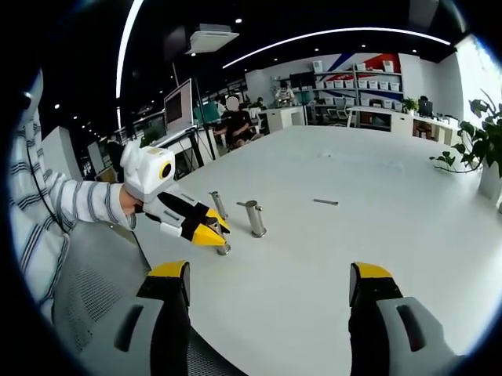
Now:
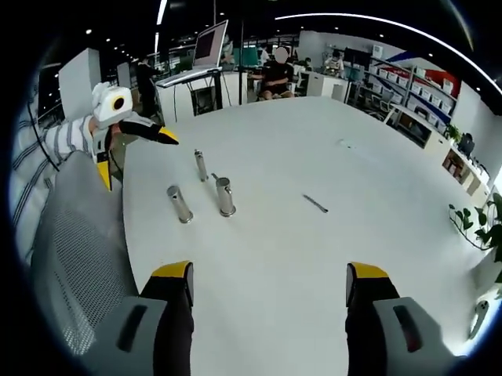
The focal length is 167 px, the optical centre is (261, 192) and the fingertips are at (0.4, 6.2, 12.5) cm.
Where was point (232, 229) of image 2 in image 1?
[270, 245]
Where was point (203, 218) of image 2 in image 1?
[241, 245]
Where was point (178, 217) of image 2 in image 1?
[216, 251]
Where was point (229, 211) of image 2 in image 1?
[261, 232]
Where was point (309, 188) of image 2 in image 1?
[315, 192]
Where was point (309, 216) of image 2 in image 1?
[325, 213]
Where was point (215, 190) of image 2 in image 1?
[243, 217]
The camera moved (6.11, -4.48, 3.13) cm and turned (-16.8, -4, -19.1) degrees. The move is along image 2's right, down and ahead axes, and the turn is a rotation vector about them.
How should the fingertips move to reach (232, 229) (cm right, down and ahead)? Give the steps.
Same point in image 1: (270, 245)
Lens distortion: small
Without the rotation = (270, 245) rotated by (16.8, 4, 19.1) degrees = (272, 197)
Shift in x = 272 - 232 = 40 px
Pixels from centre = 272 - 261 = 11 px
Depth = (focal length * move right - pixels from centre * move ahead) / shift = (167 * 6.11 - 11 * 3.13) / 40 = (1020.37 - 34.43) / 40 = 985.94 / 40 = 24.6 cm
Right of the camera: about -4.4 cm
Down from the camera: about 5.6 cm
From the fingertips = (right, down, depth) - fingertips = (-4.4, 5.6, 24.6) - (0.4, 6.2, 12.5) = (-4.8, -0.6, 12.1) cm
Would the fingertips close on that exact spot? no
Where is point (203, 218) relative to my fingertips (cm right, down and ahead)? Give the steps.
Same point in image 1: (241, 245)
Lens distortion: small
Without the rotation = (241, 245) rotated by (16.8, 4, 19.1) degrees = (246, 188)
Shift in x = 246 - 203 = 43 px
Pixels from centre = 246 - 261 = -15 px
Depth = (focal length * move right - pixels from centre * move ahead) / shift = (167 * 6.11 - (-15) * 3.13) / 43 = (1020.37 - (-46.95)) / 43 = 1067.32 / 43 = 24.8 cm
Right of the camera: about -9.1 cm
Down from the camera: about 4.2 cm
From the fingertips = (right, down, depth) - fingertips = (-9.1, 4.2, 24.8) - (0.4, 6.2, 12.5) = (-9.5, -2.0, 12.3) cm
Would the fingertips close on that exact spot? no
